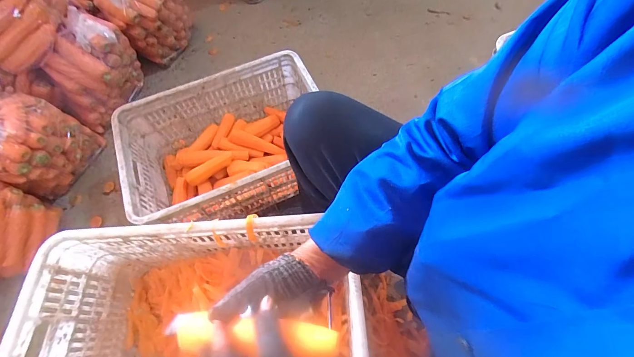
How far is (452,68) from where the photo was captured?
1.124 metres

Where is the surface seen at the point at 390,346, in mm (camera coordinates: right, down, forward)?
(184, 419, 743)

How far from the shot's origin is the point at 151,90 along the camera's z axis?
50.57 inches

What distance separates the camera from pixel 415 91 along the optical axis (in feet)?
3.612

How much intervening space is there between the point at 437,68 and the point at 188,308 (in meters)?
1.138

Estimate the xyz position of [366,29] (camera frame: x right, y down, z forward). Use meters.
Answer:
(0.221, -0.666, 1.334)

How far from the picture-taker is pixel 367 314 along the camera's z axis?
0.778 meters

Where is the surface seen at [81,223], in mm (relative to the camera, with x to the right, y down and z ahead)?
(-737, 141, 931)

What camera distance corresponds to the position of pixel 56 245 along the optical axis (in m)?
0.581

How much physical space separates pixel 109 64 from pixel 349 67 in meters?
0.847

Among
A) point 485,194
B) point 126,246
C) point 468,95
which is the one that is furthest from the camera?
point 126,246

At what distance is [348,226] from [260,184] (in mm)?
435

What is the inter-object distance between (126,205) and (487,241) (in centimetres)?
70.7

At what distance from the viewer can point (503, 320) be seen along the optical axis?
0.229 meters

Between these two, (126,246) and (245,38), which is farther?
(245,38)

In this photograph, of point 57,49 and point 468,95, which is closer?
point 468,95

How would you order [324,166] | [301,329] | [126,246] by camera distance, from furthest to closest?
[126,246] → [324,166] → [301,329]

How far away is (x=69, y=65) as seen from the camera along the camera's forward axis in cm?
92.5

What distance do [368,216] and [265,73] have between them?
0.670 m

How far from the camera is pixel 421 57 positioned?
118.9cm

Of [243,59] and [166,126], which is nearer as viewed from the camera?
[166,126]

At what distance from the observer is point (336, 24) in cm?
134.0

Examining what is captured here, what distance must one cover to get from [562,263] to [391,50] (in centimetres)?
120.3
